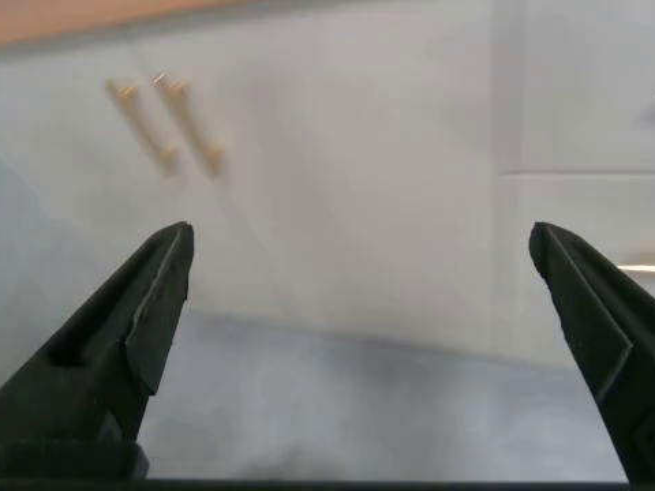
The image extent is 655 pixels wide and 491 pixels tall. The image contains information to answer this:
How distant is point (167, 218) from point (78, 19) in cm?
34.9

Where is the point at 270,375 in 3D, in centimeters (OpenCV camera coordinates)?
(-13.0, 29.6, 101.1)

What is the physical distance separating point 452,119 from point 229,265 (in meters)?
0.52

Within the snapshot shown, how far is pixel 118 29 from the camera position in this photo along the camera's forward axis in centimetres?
48.2

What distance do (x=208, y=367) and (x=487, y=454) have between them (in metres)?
0.64

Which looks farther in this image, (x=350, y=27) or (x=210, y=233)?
(x=210, y=233)

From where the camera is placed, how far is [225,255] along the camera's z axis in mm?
813

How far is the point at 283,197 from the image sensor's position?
0.63 metres

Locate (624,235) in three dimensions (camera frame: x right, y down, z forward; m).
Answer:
(0.331, -0.011, 0.491)

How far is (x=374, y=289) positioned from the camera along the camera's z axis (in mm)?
744

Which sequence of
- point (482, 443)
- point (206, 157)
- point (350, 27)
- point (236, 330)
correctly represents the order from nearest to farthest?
point (350, 27) → point (206, 157) → point (482, 443) → point (236, 330)

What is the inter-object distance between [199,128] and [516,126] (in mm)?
378

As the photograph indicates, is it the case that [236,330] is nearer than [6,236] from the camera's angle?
No

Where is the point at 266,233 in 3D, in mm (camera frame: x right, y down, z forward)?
(-98, -19, 716)

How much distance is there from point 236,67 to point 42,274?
0.66 metres

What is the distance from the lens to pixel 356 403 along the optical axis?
3.003 feet

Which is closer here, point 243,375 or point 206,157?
point 206,157

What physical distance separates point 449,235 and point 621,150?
0.720 ft

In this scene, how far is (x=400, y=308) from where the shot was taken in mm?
770

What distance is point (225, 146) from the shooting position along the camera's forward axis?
582mm

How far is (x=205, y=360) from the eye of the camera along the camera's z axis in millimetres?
1084

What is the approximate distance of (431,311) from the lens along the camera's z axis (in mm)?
742

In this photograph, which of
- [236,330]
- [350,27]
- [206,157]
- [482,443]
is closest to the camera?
[350,27]
